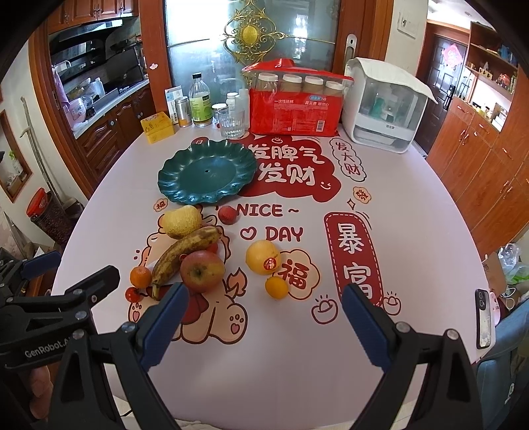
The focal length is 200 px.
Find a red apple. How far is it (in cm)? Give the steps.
Location: (202, 271)
Endpoints: (191, 253), (213, 288)
Size in pixels = sqrt((213 - 191)^2 + (288 - 253)^2) = 41 px
Actual size: about 6.0 cm
Distance from the camera = focal length * actual size / size in pixels = 200 * 6.0 / 41 = 29.3 cm
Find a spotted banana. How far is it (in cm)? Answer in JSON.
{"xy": [185, 252], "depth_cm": 30.1}
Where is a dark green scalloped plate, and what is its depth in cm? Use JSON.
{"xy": [207, 174], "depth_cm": 46.1}
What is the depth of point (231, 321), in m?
0.280
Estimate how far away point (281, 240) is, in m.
0.367
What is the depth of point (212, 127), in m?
0.631
